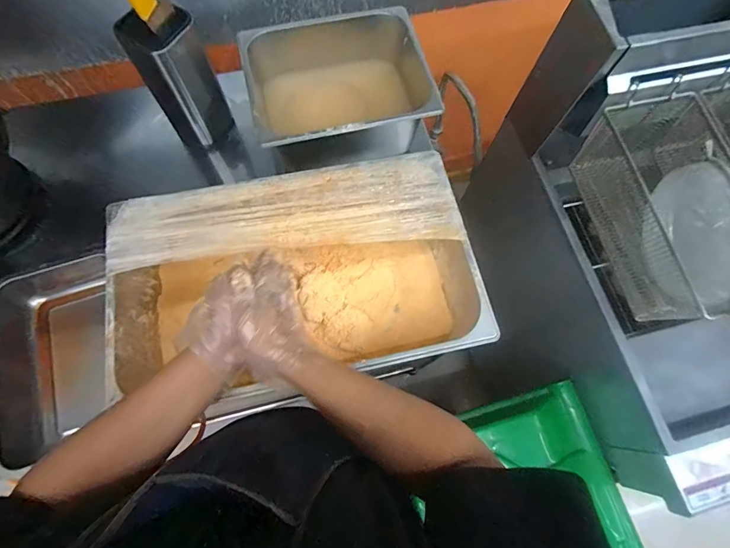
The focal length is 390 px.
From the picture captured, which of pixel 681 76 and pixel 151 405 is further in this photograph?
pixel 681 76

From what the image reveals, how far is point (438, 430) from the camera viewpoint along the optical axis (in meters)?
0.389

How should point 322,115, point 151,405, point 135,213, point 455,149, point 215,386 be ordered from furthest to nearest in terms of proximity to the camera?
1. point 455,149
2. point 322,115
3. point 135,213
4. point 215,386
5. point 151,405

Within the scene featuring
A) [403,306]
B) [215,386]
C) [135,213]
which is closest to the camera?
[215,386]

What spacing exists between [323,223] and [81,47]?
31.03 inches

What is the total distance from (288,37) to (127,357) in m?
0.625

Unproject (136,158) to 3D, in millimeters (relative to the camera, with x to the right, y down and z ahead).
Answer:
(-625, -317, 1062)

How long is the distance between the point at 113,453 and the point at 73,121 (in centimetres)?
82.3

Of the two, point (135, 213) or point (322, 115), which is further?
point (322, 115)

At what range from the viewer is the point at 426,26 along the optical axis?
3.149 ft

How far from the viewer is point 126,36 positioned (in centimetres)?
59.8

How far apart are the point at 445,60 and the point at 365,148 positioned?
445 mm

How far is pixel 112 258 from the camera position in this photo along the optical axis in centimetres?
54.9

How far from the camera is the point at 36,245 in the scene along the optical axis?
0.724 metres

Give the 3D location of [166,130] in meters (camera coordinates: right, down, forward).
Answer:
(-0.551, -0.398, 1.076)

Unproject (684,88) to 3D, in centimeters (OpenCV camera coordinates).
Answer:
(49.3, -28.7, 60.0)

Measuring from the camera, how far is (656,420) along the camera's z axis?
2.031 ft

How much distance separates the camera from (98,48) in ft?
2.944

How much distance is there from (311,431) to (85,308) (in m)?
0.492

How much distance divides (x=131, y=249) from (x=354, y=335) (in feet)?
1.165

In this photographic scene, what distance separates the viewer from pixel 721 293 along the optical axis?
0.505 m

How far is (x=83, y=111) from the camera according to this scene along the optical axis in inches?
34.58

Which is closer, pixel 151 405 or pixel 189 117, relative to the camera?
pixel 151 405
